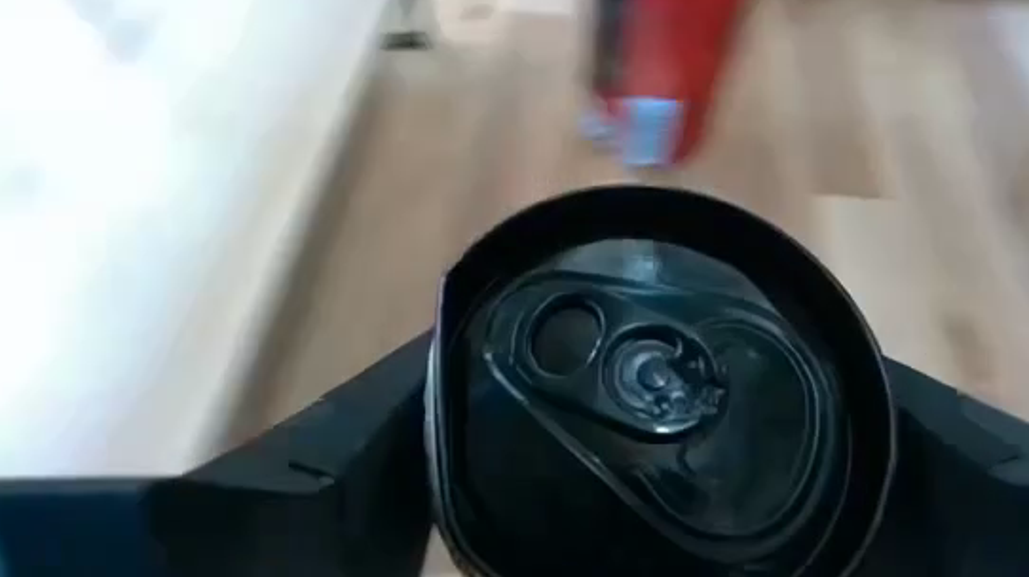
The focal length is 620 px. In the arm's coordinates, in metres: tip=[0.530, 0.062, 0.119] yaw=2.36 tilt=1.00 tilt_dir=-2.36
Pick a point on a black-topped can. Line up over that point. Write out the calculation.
Black-topped can: pixel (657, 380)
Where the gripper would land: (623, 351)
Gap right in the picture ~ 0.001 m
Gap up in the picture ~ -0.018 m
Picture right, in the arm's axes = (cos(yaw), sin(yaw)) = (cos(2.36), sin(2.36)) = (-0.710, 0.704)
Picture up, in the arm's axes = (-sin(yaw), cos(yaw)) = (-0.704, -0.710)
Move = gap right * picture right + gap up * picture up = 0.001 * (-0.710, 0.704) + (-0.018) * (-0.704, -0.710) = (0.012, 0.013) m
New position = tip + move = (0.530, 0.062) + (0.012, 0.013) = (0.542, 0.075) m
Length of the move = sqrt(0.012**2 + 0.013**2) = 0.018 m
Already lined up (within 0.02 m)? 0.018 < 0.02, so yes
